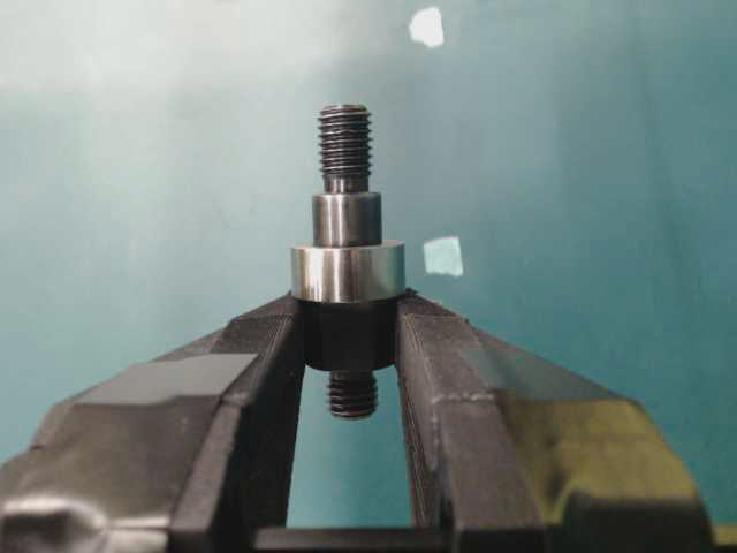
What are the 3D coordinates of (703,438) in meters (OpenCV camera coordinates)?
(0.098, 0.043, 0.215)

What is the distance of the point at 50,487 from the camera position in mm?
78

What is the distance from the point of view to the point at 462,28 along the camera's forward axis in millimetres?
260

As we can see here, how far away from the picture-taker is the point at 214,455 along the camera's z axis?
8.2 centimetres

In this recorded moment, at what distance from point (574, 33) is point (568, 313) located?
10.1 cm

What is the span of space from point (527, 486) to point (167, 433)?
39 millimetres

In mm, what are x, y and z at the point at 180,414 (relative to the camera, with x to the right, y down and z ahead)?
(-21, 15, 87)

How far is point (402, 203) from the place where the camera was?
0.805 ft

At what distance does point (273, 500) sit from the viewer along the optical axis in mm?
122

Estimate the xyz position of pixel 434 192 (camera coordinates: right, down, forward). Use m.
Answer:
(0.023, -0.031, 0.246)

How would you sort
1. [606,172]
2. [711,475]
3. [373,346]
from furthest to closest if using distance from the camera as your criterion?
[606,172] → [711,475] → [373,346]

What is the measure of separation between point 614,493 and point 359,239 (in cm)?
7.9

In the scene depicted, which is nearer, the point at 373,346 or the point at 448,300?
the point at 373,346

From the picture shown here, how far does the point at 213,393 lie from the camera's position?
94 millimetres

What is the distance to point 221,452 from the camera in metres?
0.084

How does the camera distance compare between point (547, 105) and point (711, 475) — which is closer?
point (711, 475)

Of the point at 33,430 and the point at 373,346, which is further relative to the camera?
the point at 33,430

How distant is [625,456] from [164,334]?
0.608ft

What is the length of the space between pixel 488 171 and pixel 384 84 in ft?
0.157

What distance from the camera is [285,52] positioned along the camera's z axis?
266 mm

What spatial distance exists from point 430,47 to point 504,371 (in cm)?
18.4

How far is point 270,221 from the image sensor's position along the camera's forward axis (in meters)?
0.249

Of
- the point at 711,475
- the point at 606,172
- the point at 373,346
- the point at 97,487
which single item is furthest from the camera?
the point at 606,172
